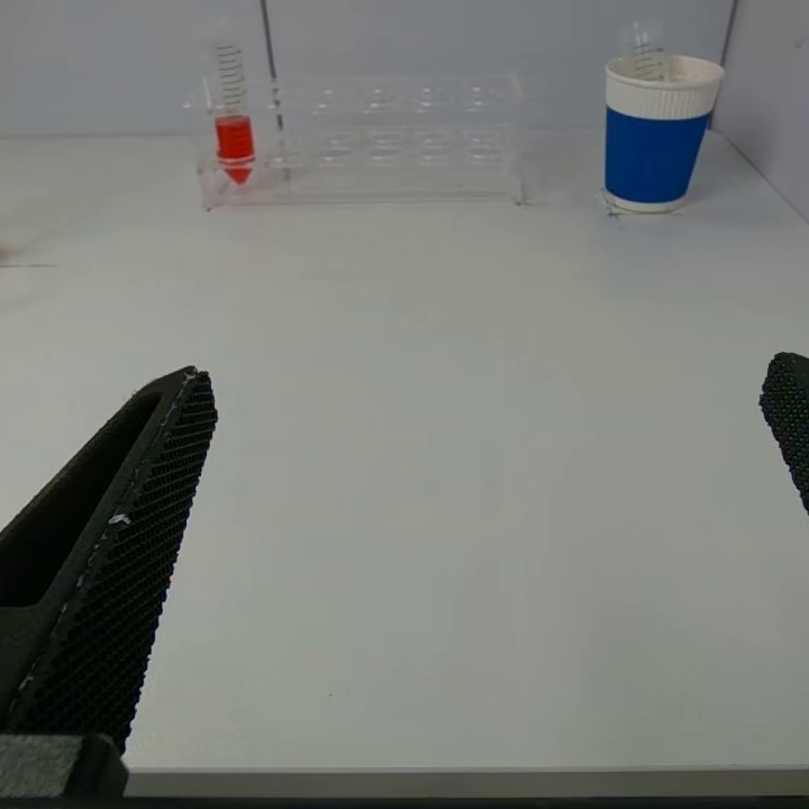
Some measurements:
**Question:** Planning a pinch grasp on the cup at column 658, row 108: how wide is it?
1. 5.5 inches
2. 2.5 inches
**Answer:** 2

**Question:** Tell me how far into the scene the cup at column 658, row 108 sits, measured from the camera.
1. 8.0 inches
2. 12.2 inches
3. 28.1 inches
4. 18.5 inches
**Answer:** 4

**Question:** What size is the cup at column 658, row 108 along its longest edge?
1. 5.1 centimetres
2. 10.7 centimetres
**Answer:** 2

